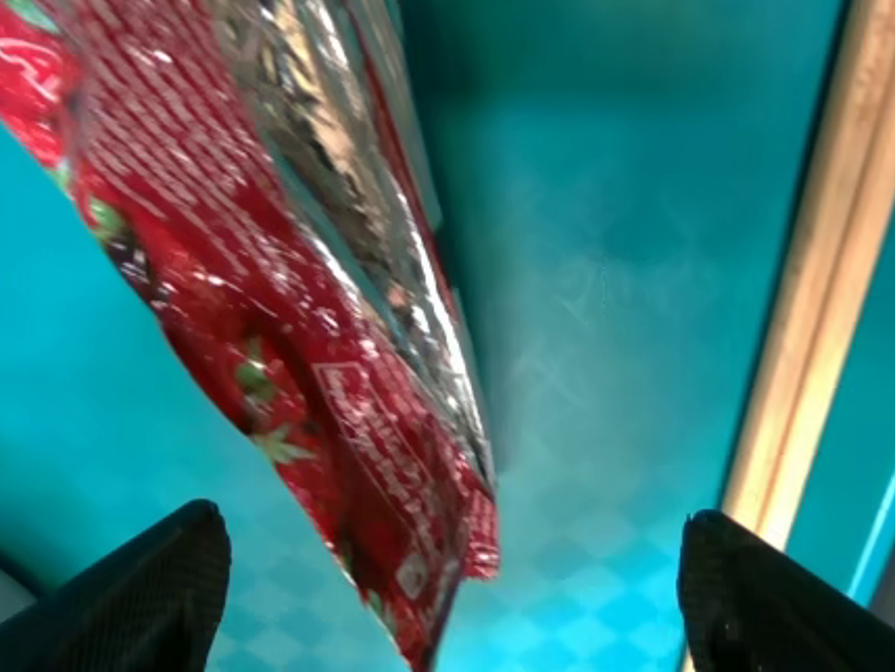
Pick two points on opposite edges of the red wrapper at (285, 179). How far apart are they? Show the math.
Actual size ≈ 4.5 cm
Opposite edges: (138, 294), (409, 85)
Size in the image = √((409 − 138)² + (294 − 85)²) = 342 px
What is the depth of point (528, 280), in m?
0.13
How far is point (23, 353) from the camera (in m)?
0.14
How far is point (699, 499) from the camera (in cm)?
14.8
